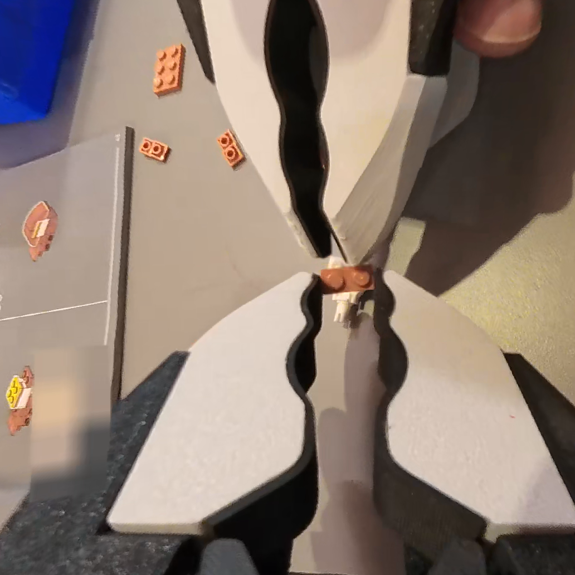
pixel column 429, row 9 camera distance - 9 cm
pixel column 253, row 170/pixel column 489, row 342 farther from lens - Pixel column 253, row 170
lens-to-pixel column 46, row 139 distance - 30 cm
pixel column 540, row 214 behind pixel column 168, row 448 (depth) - 7 cm
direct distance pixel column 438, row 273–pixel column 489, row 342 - 7 cm
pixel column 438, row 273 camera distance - 16 cm
